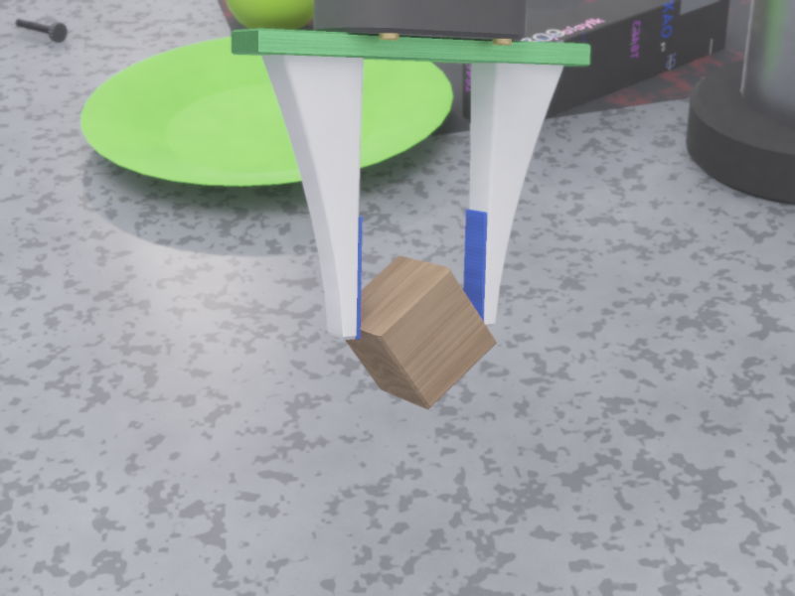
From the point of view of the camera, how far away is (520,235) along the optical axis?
0.657 metres

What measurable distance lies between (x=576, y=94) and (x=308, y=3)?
0.695ft

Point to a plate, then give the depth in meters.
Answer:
(238, 115), 0.782 meters

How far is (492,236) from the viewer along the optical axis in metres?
0.349

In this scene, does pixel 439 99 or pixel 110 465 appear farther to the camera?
pixel 439 99

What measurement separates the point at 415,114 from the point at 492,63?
41.3 cm

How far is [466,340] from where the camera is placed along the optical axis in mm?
340

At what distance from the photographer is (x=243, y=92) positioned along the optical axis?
2.662 feet

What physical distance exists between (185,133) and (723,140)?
0.312 m

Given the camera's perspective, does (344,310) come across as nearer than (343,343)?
Yes

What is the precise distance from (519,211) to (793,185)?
0.467 feet

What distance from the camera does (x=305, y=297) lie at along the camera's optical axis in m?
0.614

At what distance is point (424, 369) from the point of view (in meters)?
0.334

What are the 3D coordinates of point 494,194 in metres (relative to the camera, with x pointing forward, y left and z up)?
(0.347, -0.026, 0.028)

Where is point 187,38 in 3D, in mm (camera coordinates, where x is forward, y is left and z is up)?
(908, 149, 185)

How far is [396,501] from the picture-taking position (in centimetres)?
49.0

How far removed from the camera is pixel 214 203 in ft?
2.290

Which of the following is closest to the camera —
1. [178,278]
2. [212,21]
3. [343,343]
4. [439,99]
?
[343,343]
